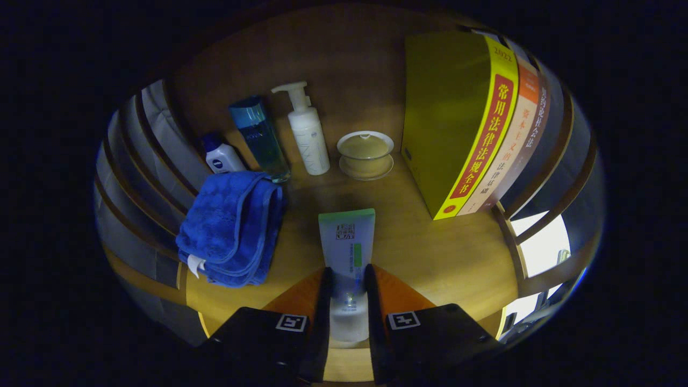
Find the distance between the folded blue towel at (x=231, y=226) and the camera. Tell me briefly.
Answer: About 18.2 centimeters.
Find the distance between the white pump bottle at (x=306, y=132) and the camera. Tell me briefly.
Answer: It's roughly 24.8 centimeters from the lens.
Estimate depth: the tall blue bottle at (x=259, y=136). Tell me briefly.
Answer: Roughly 23.0 centimeters from the viewpoint.
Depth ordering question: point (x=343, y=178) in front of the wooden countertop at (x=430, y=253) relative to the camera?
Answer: no
